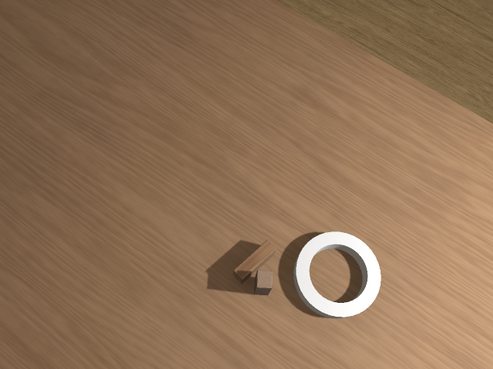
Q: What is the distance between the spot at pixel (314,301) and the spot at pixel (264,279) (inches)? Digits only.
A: 3
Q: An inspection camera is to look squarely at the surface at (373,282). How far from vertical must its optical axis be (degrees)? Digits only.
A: 0
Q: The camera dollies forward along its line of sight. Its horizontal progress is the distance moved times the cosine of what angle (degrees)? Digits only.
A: 68
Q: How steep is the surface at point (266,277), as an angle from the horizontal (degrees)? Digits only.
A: 0
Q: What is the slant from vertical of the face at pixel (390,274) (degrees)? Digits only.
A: 90
